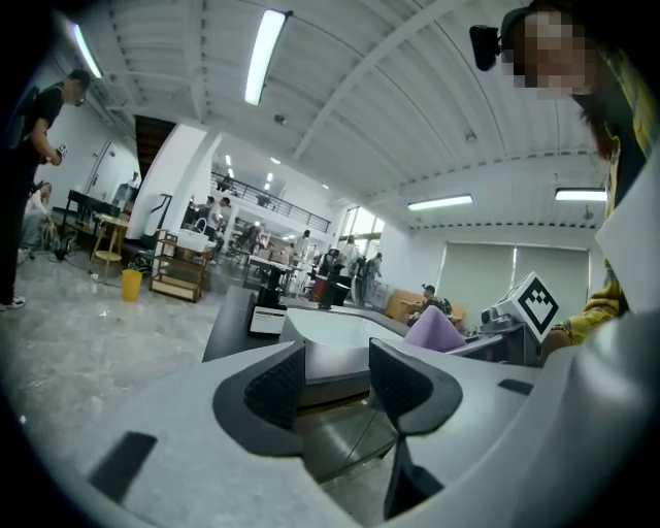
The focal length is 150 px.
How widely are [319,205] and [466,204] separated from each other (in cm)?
467.2

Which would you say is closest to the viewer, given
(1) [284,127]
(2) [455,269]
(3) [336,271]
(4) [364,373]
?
(4) [364,373]

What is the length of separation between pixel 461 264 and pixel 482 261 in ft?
1.69

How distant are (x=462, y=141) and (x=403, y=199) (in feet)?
6.11

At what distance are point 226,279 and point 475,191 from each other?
4543 millimetres

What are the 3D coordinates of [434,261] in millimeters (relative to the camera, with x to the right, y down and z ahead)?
(2661, -91, 3858)

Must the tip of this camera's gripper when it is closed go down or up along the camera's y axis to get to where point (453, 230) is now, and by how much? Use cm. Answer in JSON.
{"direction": "up", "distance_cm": 95.9}

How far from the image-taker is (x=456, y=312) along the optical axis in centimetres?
304.0

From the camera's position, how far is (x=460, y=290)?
124.82 inches

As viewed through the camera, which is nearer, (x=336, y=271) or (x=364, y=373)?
(x=364, y=373)

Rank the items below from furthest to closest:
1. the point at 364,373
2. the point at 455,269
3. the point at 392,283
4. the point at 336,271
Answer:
1. the point at 392,283
2. the point at 455,269
3. the point at 336,271
4. the point at 364,373

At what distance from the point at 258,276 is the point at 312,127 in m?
2.57

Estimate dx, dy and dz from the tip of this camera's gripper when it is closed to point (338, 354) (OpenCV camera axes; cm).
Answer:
(-0.4, 12.9, 18.3)

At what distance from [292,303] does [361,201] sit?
3445 mm

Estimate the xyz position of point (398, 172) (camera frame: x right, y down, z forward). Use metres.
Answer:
(1.087, -1.626, 2.420)

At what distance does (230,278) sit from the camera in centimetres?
238.2

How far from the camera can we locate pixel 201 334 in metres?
1.14

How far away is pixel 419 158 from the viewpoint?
1934 mm

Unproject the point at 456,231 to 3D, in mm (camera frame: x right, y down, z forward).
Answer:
(3104, -867, 3446)

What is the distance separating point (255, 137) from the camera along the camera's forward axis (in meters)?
2.17

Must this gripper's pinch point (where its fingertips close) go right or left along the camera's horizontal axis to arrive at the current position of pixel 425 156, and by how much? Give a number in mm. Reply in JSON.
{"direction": "right", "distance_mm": 1298}

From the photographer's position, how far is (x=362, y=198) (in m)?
3.52

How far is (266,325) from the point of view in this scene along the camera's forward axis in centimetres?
27.3

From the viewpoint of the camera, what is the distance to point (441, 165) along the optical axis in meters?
1.88

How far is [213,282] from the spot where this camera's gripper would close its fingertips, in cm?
296.9

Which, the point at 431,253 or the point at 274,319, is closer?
the point at 274,319

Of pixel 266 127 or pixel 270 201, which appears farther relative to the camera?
pixel 270 201
